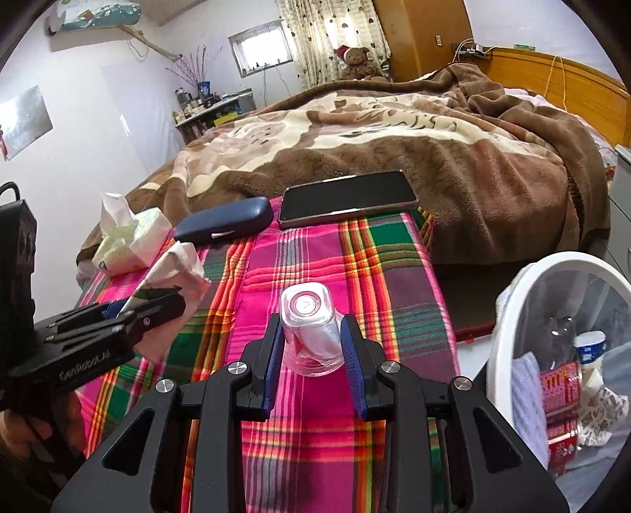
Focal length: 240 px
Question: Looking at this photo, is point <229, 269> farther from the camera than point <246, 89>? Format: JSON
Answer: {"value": false}

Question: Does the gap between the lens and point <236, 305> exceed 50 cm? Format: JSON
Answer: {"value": false}

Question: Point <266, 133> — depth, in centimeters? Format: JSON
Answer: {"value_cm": 89.5}

